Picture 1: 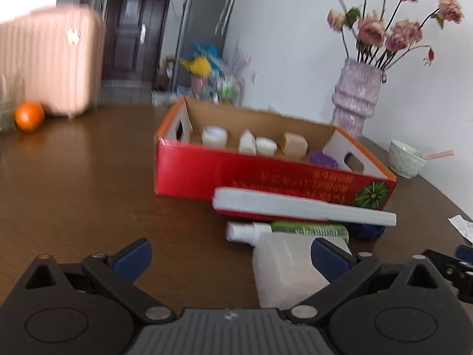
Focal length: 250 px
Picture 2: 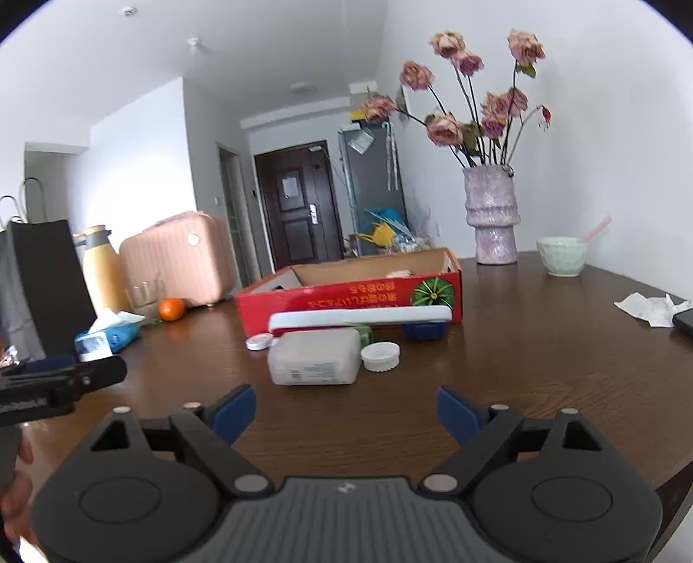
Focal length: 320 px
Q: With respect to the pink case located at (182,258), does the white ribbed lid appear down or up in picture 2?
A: Down.
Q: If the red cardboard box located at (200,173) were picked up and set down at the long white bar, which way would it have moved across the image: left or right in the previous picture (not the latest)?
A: Right.
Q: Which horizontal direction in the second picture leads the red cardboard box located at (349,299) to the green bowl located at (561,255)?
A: Right.
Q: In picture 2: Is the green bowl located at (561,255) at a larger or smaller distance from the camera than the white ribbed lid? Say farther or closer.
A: Farther.
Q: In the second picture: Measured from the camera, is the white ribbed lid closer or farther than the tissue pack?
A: Closer.
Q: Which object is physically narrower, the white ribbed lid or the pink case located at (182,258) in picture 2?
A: The white ribbed lid.
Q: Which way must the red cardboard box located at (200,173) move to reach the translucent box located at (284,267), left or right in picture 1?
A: Right.
